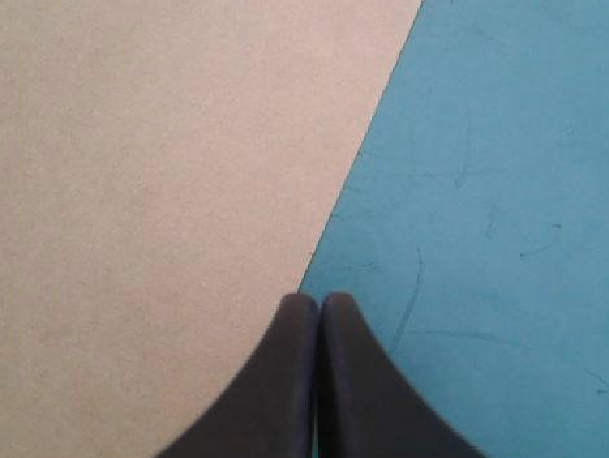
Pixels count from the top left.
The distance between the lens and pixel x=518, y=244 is 26.0 cm.
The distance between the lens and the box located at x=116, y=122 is 26.2 cm.
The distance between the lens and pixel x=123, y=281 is 25.4 cm.
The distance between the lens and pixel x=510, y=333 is 25.6 cm.
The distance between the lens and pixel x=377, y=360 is 9.5 cm.
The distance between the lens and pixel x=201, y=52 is 26.7 cm.
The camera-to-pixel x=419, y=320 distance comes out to 25.6 cm.
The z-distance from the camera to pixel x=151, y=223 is 25.7 cm.
